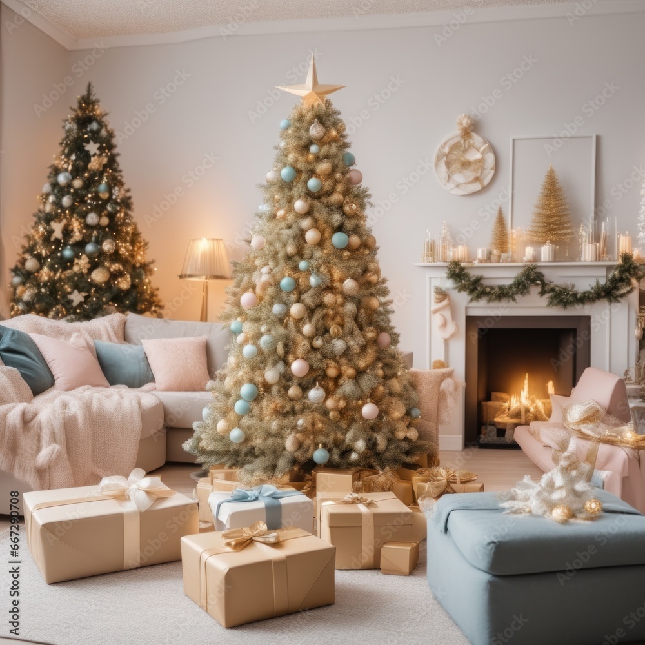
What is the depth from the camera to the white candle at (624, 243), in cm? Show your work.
Opposite edges: (626, 231), (627, 253)
Real size across the line of sight ≈ 15.7 cm
Size in the image = √((627 - 626)² + (253 - 231)²) = 22 px
Focal length ≈ 690 px
Depth = focal length × real size / size in the image = 690 × 15.7 / 22 = 492.4 cm
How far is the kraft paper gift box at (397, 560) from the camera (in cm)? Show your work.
Opposite edges: (380, 558), (418, 558)
Real size across the line of sight ≈ 14.8 cm
Size in the image = 418 - 380 = 38 px
Depth = focal length × real size / size in the image = 690 × 14.8 / 38 = 268.7 cm
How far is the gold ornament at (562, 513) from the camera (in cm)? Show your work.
Opposite edges: (550, 514), (573, 514)
Real size across the line of sight ≈ 7.0 cm
Size in the image = 573 - 550 = 23 px
Depth = focal length × real size / size in the image = 690 × 7.0 / 23 = 210.0 cm
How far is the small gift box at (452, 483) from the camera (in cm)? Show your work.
Opposite edges: (413, 488), (477, 475)
Real size across the line of sight ≈ 28.9 cm
Size in the image = √((477 - 413)² + (488 - 475)²) = 65 px
Depth = focal length × real size / size in the image = 690 × 28.9 / 65 = 306.8 cm
